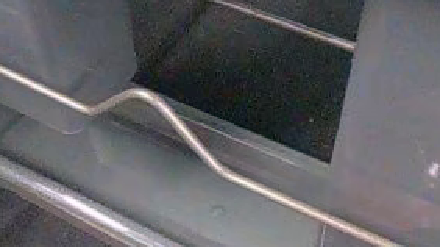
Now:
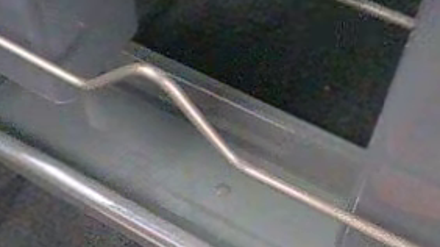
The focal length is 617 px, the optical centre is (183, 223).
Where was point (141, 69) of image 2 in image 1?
[137, 93]
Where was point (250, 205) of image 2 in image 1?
[242, 224]
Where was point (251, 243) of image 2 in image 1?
out of view
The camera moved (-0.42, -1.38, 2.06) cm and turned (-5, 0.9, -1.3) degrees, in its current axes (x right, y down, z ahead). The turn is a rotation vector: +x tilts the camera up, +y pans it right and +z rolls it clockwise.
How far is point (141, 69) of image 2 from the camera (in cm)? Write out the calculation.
Same point in image 1: (137, 93)
Lens distortion: small
With the camera's turn undone = (137, 93) rotated by (5, -0.9, 1.3) degrees = (130, 34)
Disparity in y = 34 - 69 = -35 px
Pixels from centre = 34 - 223 = -189 px
Depth = (focal length * move down - pixels from centre * move ahead) / disparity = (617 * (-1.38) - (-189) * 2.06) / (-35) = (-851.46 - (-389.34)) / (-35) = -462.12 / (-35) = 13.2 cm
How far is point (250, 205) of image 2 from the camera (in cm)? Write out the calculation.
Same point in image 1: (242, 224)
Lens distortion: small
With the camera's turn undone = (242, 224) rotated by (5, -0.9, 1.3) degrees = (233, 171)
Disparity in y = 171 - 205 = -34 px
Pixels from centre = 171 - 223 = -52 px
Depth = (focal length * move down - pixels from centre * move ahead) / disparity = (617 * (-1.38) - (-52) * 2.06) / (-34) = (-851.46 - (-107.12)) / (-34) = -744.34 / (-34) = 21.9 cm
